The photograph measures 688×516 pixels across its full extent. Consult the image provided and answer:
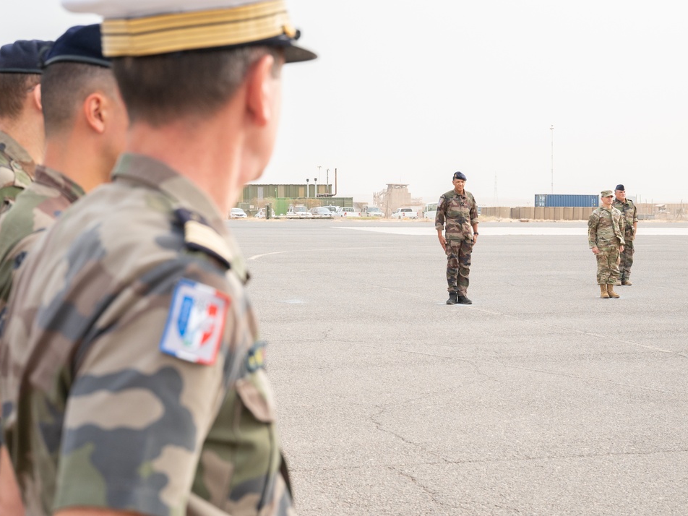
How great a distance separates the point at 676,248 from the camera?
29.5 metres

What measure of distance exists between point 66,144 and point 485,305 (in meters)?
11.5

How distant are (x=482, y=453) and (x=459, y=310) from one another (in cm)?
726

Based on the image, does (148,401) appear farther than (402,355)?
No

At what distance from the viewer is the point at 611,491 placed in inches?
188

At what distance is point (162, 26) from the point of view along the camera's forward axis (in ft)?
4.10

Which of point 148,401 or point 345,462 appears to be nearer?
point 148,401

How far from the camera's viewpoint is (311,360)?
850cm

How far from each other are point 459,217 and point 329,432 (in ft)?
28.4

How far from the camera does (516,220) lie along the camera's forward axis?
75834 mm

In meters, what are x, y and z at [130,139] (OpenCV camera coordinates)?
(-0.32, -0.18, 1.32)

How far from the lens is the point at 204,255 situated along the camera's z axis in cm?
112

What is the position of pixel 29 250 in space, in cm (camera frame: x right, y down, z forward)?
(-68, -2, 190)

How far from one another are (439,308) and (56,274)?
464 inches

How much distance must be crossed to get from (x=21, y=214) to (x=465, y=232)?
12.3 meters

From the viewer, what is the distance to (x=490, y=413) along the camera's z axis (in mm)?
6454

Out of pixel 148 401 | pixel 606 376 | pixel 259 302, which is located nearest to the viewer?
pixel 148 401

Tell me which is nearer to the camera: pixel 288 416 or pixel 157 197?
pixel 157 197

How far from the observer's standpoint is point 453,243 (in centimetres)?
1404

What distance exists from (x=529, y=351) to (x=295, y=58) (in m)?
8.03

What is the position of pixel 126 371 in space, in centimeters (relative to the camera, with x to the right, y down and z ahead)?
(-26, 14, 105)

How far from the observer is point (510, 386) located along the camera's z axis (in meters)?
7.38

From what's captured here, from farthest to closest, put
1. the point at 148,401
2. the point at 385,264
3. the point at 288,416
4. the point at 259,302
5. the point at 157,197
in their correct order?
1. the point at 385,264
2. the point at 259,302
3. the point at 288,416
4. the point at 157,197
5. the point at 148,401
